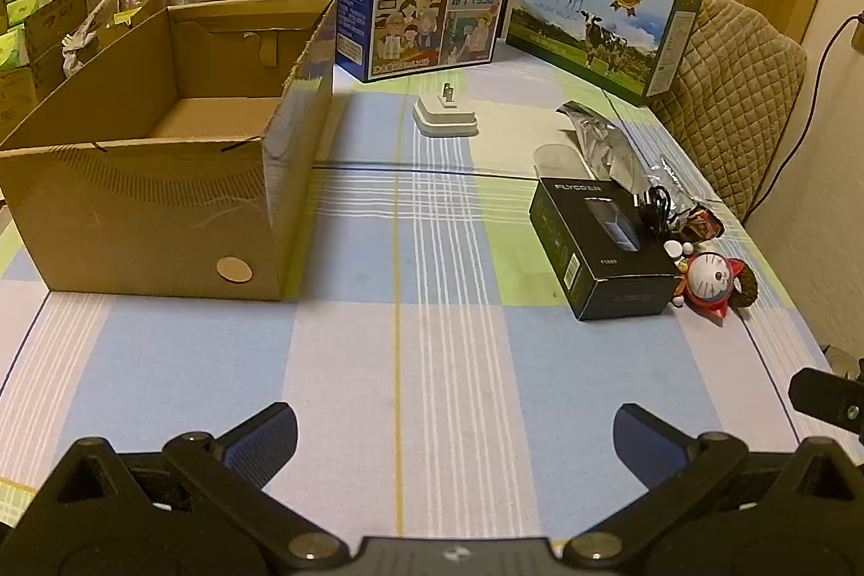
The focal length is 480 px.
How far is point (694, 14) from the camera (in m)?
0.602
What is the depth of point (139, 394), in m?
0.252
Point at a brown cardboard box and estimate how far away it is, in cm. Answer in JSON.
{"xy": [162, 171], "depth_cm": 23.2}
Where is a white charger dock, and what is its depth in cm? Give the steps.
Position in the image: (438, 116)
Opposite edges: (413, 109), (473, 109)
Span in pixels = 473 - 413 = 60 px
Physical span ≈ 6.6 cm
Distance from the camera = focal length × physical span / span in pixels = 480 × 6.6 / 60 = 52.8 cm
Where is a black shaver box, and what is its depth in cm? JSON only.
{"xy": [611, 264], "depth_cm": 33.2}
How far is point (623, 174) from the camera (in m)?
0.428
